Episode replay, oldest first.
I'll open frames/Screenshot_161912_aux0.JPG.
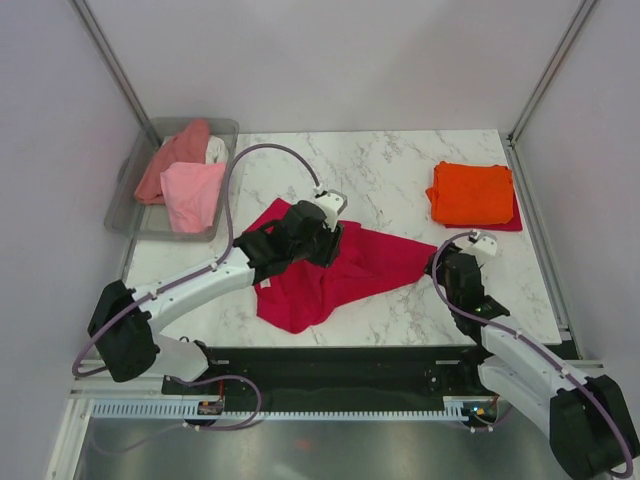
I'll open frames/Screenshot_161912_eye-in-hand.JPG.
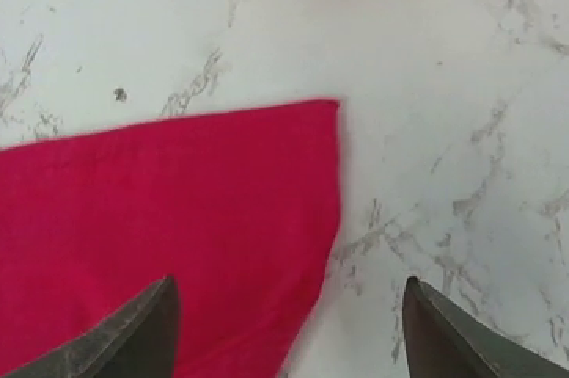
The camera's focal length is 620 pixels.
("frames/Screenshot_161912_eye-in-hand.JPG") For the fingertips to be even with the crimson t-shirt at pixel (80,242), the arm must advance 6.8cm.
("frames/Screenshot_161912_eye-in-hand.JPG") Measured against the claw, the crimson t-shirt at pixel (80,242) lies left.
